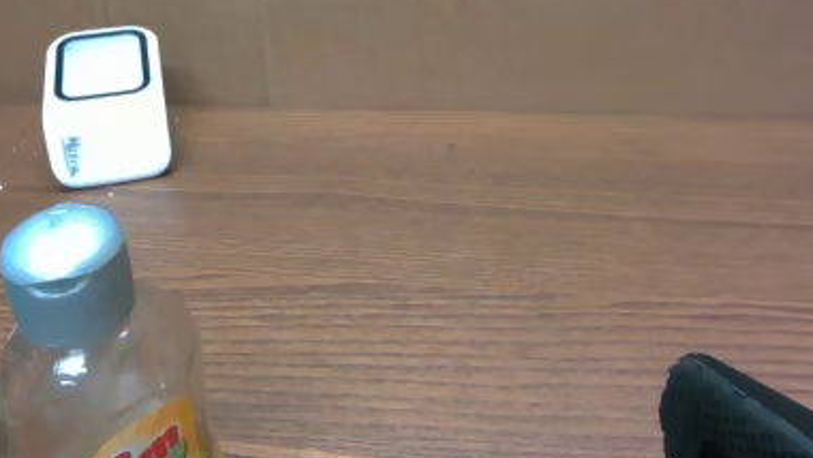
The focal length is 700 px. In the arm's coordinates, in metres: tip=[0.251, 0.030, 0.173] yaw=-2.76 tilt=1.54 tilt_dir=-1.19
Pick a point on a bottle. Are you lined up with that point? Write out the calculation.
Bottle: at (108, 452)
Where the gripper would land, going straight down: below the picture
Offset right in the picture ~ -0.063 m
Offset up in the picture ~ 0.056 m
Picture right, in the arm's axes = (cos(yaw), sin(yaw)) = (cos(-2.76), sin(-2.76)) = (-0.928, -0.372)
Picture up, in the arm's axes = (-sin(yaw), cos(yaw)) = (0.372, -0.928)
Move = offset right * picture right + offset up * picture up = -0.063 * (-0.928, -0.372) + 0.056 * (0.372, -0.928) = (0.079, -0.029) m
Goal = tip + move = (0.251, 0.030) + (0.079, -0.029) = (0.330, 0.001) m
Length of the move = sqrt(0.079**2 + (-0.029)**2) = 0.084 m
Lined up (within 0.02 m)? 0.084 >= 0.02, so no
